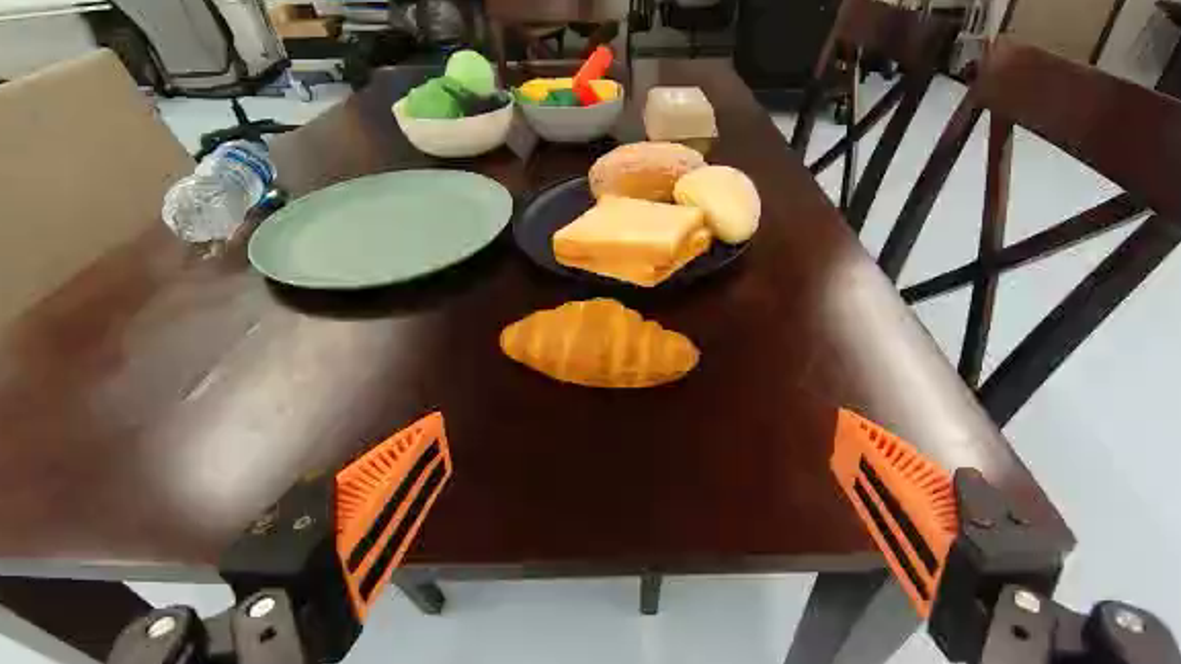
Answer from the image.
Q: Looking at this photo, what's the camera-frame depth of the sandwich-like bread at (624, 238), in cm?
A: 41.4 cm
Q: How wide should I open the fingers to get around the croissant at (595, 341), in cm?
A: 6.0 cm
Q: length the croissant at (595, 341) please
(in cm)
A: 13.7 cm
